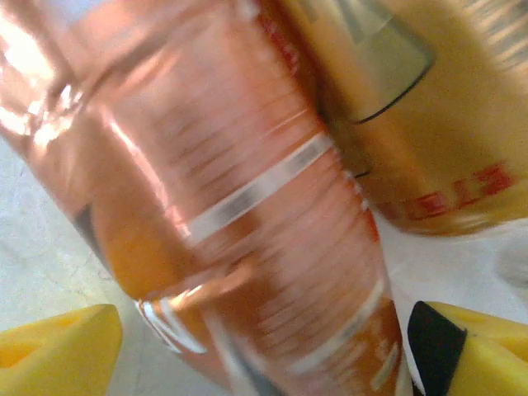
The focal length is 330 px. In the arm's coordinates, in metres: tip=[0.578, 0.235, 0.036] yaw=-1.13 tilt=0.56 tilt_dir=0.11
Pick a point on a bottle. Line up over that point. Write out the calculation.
Bottle: pixel (262, 235)
Where the gripper would land: (265, 321)
Gap right in the image ≈ -0.009 m
Gap up in the image ≈ 0.026 m
Image right, in the arm's axes = (cos(yaw), sin(yaw)) = (cos(-1.13), sin(-1.13)) = (0.427, -0.904)
Image up, in the arm's axes = (-sin(yaw), cos(yaw)) = (0.904, 0.427)
Move = gap right * image right + gap up * image up = -0.009 * (0.427, -0.904) + 0.026 * (0.904, 0.427) = (0.020, 0.019) m
Goal = tip + move = (0.578, 0.235) + (0.020, 0.019) = (0.598, 0.254) m
Length of the move = sqrt(0.020^2 + 0.019^2) = 0.028 m
Lined up already (within 0.02 m)? 0.028 >= 0.02, so no
